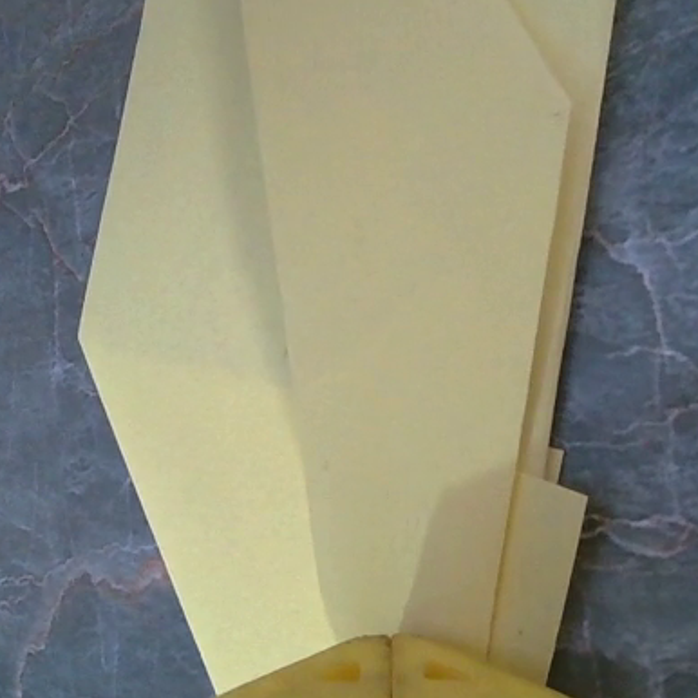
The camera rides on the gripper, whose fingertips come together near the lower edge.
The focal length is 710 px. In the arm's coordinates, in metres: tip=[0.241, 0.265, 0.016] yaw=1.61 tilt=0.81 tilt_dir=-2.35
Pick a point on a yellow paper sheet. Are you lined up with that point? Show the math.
Yellow paper sheet: at (415, 113)
Going straight down, the gripper lands at: (410, 667)
Offset right in the image ≈ 0.004 m
Offset up in the image ≈ 0.076 m
Image right, in the arm's axes = (cos(yaw), sin(yaw)) = (cos(1.61), sin(1.61)) = (-0.039, 0.999)
Image up, in the arm's axes = (-sin(yaw), cos(yaw)) = (-0.999, -0.039)
Move = offset right × image right + offset up × image up = 0.004 × (-0.039, 0.999) + 0.076 × (-0.999, -0.039) = (-0.076, 0.001) m
Goal = tip + move = (0.241, 0.265) + (-0.076, 0.001) = (0.165, 0.266) m
Distance to move = √((-0.076)² + 0.001²) = 0.076 m
Lined up (within 0.02 m)? 0.076 ≥ 0.02, so no
